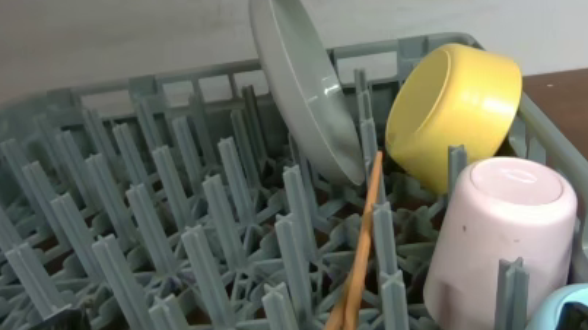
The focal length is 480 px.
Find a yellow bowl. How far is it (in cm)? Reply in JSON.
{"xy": [454, 108], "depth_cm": 31.6}
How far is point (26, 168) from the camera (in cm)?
43.1
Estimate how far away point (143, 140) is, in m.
0.520
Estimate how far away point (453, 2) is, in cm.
55.9
